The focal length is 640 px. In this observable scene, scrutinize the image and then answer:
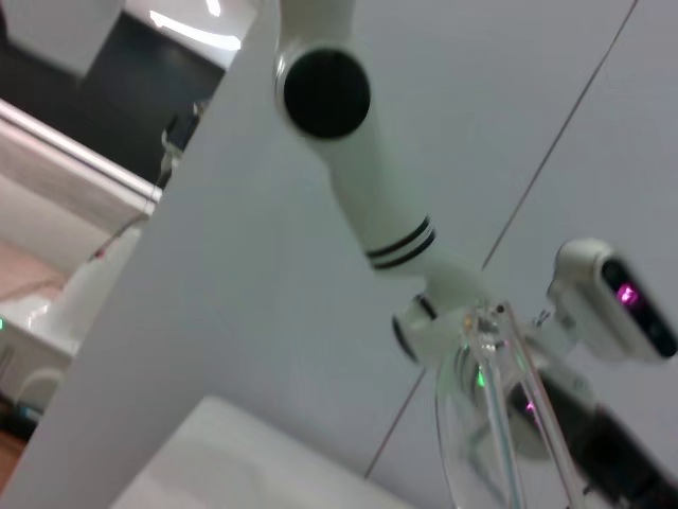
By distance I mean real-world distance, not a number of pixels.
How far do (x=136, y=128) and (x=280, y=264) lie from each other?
3444mm

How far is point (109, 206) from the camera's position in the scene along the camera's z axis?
4492mm

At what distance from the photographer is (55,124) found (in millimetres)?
4032

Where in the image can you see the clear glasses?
(493, 425)

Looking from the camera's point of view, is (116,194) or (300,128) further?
(116,194)

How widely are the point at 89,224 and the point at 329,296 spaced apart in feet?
13.444

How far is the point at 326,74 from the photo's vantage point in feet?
1.186

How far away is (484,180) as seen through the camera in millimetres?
778

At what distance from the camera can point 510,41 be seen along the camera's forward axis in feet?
2.512

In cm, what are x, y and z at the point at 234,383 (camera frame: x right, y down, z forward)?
(-13.8, 15.8, 79.5)

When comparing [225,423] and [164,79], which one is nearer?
[225,423]

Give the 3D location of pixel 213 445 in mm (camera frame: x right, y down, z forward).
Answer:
(-130, 187, 635)

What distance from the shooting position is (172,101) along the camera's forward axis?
12.772ft

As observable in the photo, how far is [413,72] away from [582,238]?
28.6 cm

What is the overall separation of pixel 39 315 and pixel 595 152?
2034 millimetres

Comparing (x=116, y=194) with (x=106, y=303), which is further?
(x=116, y=194)

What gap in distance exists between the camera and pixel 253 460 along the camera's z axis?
657 millimetres

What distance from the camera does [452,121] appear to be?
77.2cm
